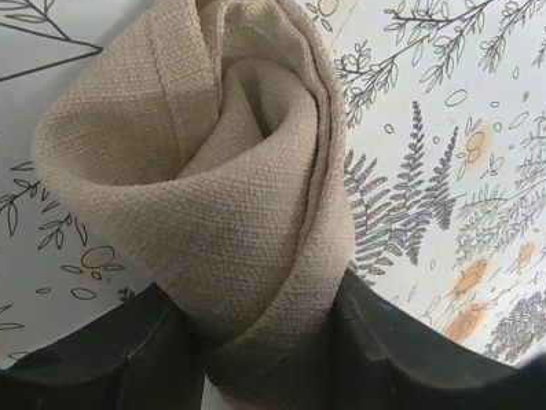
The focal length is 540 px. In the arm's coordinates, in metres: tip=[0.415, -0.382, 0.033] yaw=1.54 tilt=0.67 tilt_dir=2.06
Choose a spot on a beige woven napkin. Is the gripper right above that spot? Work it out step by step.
Beige woven napkin: at (193, 145)
Where the gripper would land: (242, 241)
Offset right in the picture ≈ -0.018 m
Offset up in the picture ≈ 0.040 m
Picture right, in the arm's axes = (cos(yaw), sin(yaw)) = (cos(1.54), sin(1.54)) = (0.031, 1.000)
Picture up, in the arm's axes = (-sin(yaw), cos(yaw)) = (-1.000, 0.031)
Move = offset right · picture right + offset up · picture up = -0.018 · (0.031, 1.000) + 0.040 · (-1.000, 0.031) = (-0.041, -0.017) m
Goal = tip + move = (0.415, -0.382) + (-0.041, -0.017) = (0.374, -0.399) m
Distance to move = √((-0.041)² + (-0.017)²) = 0.044 m
Lined up (within 0.02 m)? 0.044 ≥ 0.02, so no
